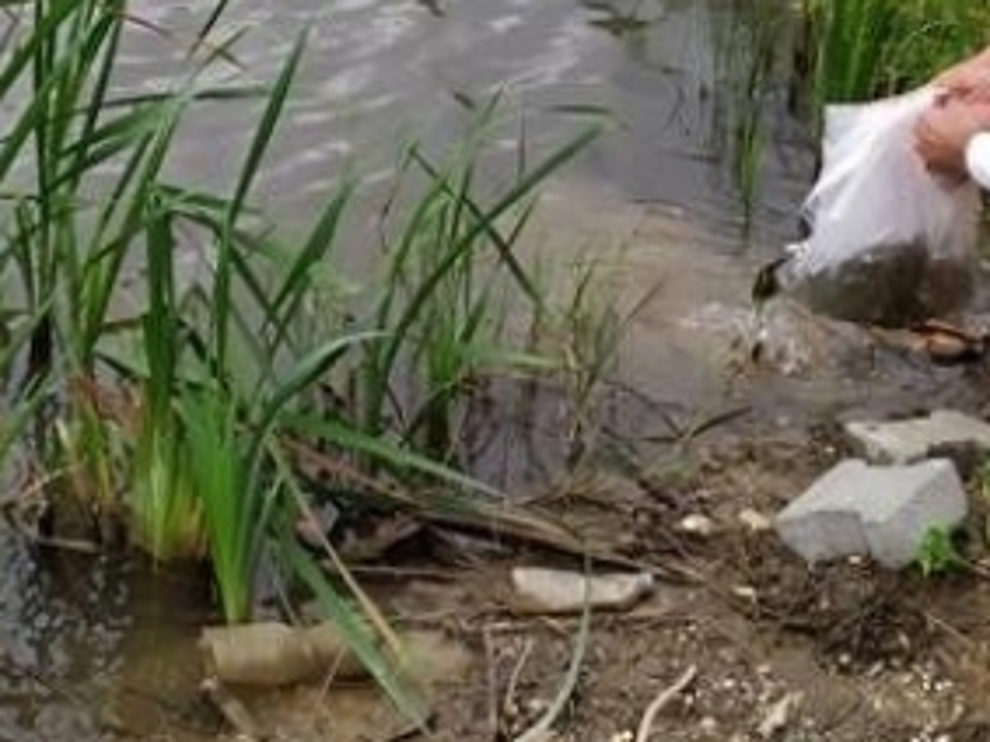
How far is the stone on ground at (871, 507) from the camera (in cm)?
344.1
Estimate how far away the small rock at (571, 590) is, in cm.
334.2
